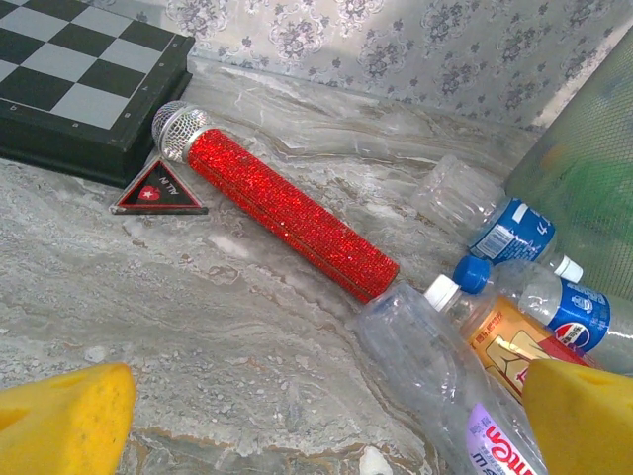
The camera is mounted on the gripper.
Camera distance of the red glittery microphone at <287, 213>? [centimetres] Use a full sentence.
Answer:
In camera coordinates, the red glittery microphone at <287, 213> has a depth of 29 centimetres.
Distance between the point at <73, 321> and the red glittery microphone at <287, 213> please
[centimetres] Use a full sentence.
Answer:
distance from the point at <73, 321> to the red glittery microphone at <287, 213> is roughly 15 centimetres
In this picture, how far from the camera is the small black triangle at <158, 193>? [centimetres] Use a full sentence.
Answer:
The range from the camera to the small black triangle at <158, 193> is 30 centimetres.
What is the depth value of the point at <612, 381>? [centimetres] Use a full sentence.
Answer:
The distance between the camera and the point at <612, 381> comes out to 7 centimetres.
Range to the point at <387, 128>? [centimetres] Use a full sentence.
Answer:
From the viewpoint of this photo, the point at <387, 128> is 47 centimetres away.
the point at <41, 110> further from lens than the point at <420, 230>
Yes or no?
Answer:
No
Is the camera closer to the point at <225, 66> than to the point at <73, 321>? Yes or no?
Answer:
No
